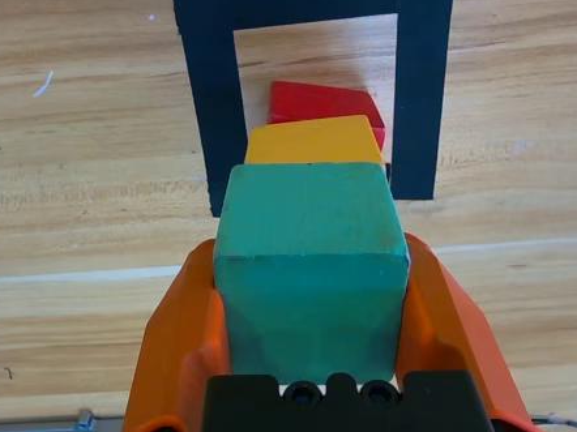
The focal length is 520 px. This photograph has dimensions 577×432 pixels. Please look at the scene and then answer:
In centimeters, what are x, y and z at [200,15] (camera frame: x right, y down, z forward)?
(-3.3, -7.5, 19.3)

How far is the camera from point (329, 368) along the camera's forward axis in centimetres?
12.5

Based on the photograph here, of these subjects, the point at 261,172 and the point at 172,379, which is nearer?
the point at 172,379

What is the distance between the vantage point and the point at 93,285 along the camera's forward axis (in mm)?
261

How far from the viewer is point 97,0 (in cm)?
18.9

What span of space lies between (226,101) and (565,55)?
0.444 ft

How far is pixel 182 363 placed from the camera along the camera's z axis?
0.309 ft

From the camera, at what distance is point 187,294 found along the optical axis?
0.368 ft

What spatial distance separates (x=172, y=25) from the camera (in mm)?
195

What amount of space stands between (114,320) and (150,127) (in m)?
0.116

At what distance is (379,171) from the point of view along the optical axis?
129mm

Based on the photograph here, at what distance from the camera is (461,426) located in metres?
0.072

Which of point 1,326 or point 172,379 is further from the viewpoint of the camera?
point 1,326

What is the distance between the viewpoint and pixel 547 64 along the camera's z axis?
0.206m

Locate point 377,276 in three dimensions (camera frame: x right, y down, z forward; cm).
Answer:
(1.9, 1.3, 11.1)

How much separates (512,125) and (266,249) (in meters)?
0.155

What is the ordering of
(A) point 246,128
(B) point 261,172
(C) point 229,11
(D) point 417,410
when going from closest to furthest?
1. (D) point 417,410
2. (B) point 261,172
3. (C) point 229,11
4. (A) point 246,128

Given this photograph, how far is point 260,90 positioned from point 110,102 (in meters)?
0.062

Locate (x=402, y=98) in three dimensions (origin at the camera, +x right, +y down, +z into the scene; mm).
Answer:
(46, -48, 212)

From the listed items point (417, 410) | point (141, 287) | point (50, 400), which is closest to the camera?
point (417, 410)

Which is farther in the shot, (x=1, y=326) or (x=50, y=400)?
(x=50, y=400)

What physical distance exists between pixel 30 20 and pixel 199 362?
161 millimetres

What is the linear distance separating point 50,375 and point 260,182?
0.785ft
